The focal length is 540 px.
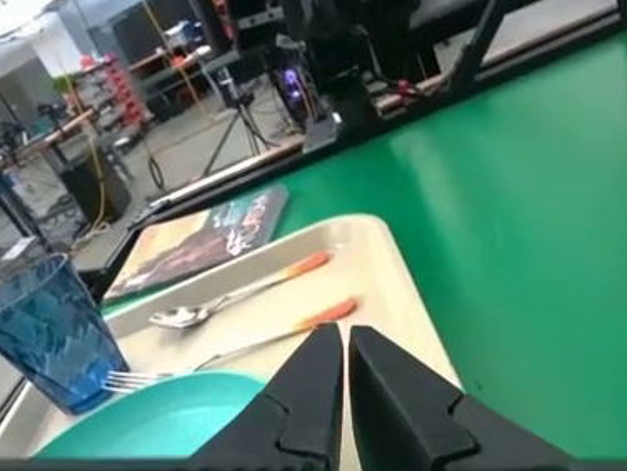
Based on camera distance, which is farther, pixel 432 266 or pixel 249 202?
pixel 249 202

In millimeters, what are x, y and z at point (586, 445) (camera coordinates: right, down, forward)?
(134, 103, 266)

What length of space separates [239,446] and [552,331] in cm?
32.3

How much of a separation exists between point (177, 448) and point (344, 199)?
0.413 metres

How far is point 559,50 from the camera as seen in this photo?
2.682 ft

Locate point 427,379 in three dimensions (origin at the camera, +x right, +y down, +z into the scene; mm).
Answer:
(17, 21, 79)

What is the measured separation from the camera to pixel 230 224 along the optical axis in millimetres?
797

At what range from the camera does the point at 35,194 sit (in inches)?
206.38

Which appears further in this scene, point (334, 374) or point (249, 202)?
point (249, 202)

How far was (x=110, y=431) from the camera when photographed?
1.277 ft

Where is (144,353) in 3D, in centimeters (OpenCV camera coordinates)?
(-17.4, 12.0, 54.4)

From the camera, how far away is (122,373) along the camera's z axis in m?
0.507

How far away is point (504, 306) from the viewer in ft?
1.246

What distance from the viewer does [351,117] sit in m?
0.847

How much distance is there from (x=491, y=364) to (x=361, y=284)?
0.531 ft

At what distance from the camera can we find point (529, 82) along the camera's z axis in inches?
30.93

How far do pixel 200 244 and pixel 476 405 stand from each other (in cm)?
72.7

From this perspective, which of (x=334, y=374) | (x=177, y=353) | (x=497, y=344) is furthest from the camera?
(x=177, y=353)

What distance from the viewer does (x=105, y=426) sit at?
0.390 metres

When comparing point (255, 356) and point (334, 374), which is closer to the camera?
point (334, 374)

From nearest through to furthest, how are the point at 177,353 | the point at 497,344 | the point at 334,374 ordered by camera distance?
the point at 334,374 < the point at 497,344 < the point at 177,353

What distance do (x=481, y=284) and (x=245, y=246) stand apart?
350 millimetres

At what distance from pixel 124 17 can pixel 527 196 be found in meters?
6.097
